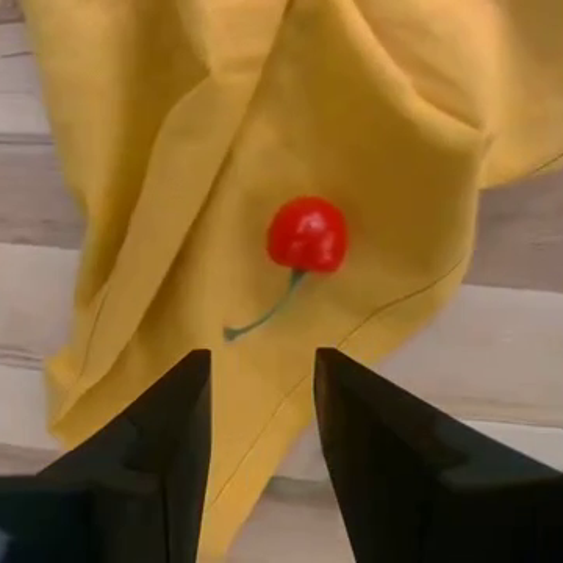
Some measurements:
[request] How far is the yellow cloth @ (236, 103) beyond where the jaws currently end, along the gripper axis?
[reply] Something like 57 mm.
[request] For alignment with the green stem @ (233, 333), what lateral step should the arm take?
[reply] Maybe 6 mm to the left.
[request] how much do we translate the arm in the plane at right angles to the fingers to target the yellow cloth @ (236, 103)
[reply] That's 6 mm to the left and 53 mm up.
[request] For the next grasp on the red toy cherry @ (307, 235), shift left or shift right?
[reply] The answer is right.
[request] Tell me whether the hand should shift up or down, as the wrist camera sees it, to point at the red toy cherry @ (307, 235).
[reply] Go up.
